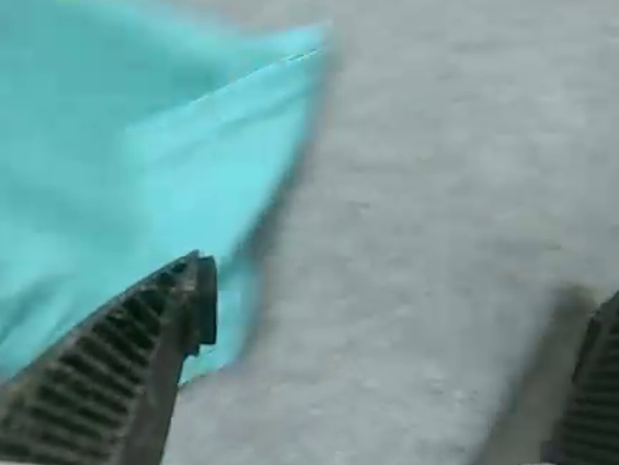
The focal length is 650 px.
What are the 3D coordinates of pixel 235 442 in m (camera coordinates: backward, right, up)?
(-0.269, -0.030, -0.084)

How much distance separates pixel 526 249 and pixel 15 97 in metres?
0.221

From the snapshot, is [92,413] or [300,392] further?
[300,392]

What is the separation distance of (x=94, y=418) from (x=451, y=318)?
0.701ft

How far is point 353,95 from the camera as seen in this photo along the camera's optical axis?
0.275 metres

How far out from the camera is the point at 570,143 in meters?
0.290

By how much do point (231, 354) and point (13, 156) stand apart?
0.119 metres

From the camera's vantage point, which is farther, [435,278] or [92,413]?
[435,278]

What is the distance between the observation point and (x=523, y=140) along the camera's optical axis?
0.940ft

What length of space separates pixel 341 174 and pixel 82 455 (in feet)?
0.667

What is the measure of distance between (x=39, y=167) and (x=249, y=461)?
14.5 centimetres

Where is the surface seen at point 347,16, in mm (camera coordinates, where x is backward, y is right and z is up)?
(-274, 16, 92)

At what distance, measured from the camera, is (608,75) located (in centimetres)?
29.2

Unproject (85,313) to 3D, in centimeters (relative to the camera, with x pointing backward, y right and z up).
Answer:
(-25.9, -8.9, -3.2)

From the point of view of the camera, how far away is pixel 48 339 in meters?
0.256

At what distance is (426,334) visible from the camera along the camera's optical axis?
0.922 feet

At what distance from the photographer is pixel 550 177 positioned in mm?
289

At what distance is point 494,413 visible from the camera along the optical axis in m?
0.286

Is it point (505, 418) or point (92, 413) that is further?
point (505, 418)

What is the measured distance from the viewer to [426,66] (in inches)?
11.01

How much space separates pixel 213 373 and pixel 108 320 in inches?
6.55
